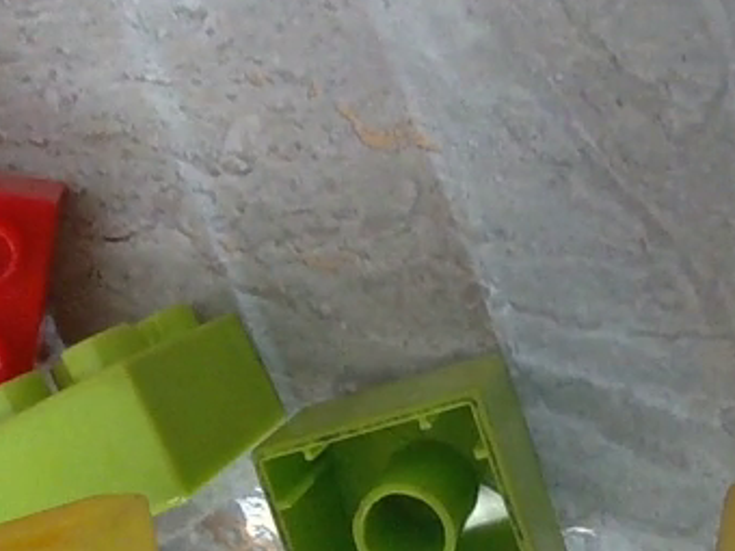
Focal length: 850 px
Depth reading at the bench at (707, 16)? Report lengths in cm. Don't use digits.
Eleven centimetres

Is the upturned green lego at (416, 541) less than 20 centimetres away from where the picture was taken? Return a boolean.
True

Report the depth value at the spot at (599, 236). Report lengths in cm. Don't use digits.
Twelve centimetres

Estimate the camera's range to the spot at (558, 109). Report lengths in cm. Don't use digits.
Twelve centimetres

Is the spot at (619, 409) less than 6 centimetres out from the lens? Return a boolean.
False

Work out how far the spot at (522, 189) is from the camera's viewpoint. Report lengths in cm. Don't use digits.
Twelve centimetres

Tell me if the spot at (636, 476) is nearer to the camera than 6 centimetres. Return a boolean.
False

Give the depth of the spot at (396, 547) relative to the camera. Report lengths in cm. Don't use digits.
Twelve centimetres

